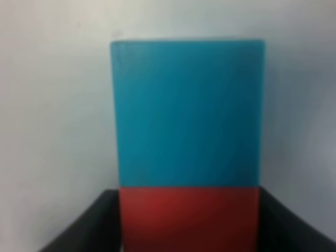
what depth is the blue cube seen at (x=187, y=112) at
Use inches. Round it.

4 inches.

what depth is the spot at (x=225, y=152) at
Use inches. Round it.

4 inches.

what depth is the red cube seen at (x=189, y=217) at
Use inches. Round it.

4 inches.

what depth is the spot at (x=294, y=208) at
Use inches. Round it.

4 inches.

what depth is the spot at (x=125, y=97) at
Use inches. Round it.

4 inches.

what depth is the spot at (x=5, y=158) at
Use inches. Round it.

5 inches.

